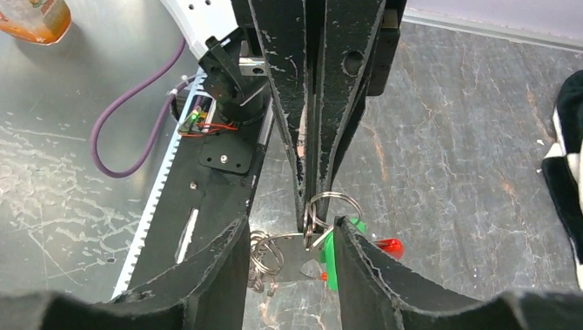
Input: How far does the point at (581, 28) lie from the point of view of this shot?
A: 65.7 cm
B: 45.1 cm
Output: A
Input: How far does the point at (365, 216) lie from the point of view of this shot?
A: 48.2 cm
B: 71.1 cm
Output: A
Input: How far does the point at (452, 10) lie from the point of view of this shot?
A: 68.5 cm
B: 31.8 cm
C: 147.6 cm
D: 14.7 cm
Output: A
